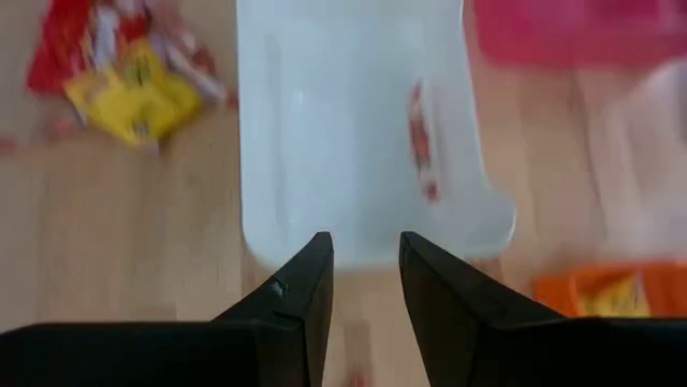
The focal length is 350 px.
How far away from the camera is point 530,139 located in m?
0.274

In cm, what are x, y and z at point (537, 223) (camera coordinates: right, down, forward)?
(14.8, 2.3, 26.2)

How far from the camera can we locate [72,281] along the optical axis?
0.761 feet

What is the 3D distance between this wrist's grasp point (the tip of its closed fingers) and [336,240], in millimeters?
137

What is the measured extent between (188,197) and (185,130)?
0.049 m

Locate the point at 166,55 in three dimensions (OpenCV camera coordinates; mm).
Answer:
(-126, -99, 250)

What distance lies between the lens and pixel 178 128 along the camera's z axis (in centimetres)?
25.4

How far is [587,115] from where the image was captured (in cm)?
28.1

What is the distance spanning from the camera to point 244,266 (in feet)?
0.793

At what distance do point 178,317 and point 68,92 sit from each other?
16.7cm

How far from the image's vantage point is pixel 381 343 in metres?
0.239

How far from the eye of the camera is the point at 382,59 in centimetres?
27.1

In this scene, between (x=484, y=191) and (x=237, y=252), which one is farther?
(x=237, y=252)

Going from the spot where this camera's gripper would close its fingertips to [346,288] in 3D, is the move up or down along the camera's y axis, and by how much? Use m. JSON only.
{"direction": "down", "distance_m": 0.048}

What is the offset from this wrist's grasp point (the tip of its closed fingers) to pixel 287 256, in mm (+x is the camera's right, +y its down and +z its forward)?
(-37, 13, 61)

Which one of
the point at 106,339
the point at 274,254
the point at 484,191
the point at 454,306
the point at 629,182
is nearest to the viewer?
the point at 106,339

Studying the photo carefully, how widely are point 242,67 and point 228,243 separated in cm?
12.1

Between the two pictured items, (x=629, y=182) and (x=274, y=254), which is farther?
(x=629, y=182)

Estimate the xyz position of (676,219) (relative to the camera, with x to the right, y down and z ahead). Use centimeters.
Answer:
(26.3, 2.1, 27.1)

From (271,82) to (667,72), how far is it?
33.1 cm

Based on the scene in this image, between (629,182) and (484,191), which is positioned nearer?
(484,191)

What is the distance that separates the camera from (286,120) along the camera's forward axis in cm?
25.8

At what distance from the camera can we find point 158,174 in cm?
24.8

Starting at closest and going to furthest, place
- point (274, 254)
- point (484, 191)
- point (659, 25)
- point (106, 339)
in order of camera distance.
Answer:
1. point (106, 339)
2. point (274, 254)
3. point (484, 191)
4. point (659, 25)

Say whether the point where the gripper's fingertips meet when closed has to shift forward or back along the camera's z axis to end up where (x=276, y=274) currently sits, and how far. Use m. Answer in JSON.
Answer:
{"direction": "back", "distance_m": 0.034}

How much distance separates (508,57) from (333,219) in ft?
0.600

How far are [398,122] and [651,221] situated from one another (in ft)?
0.698
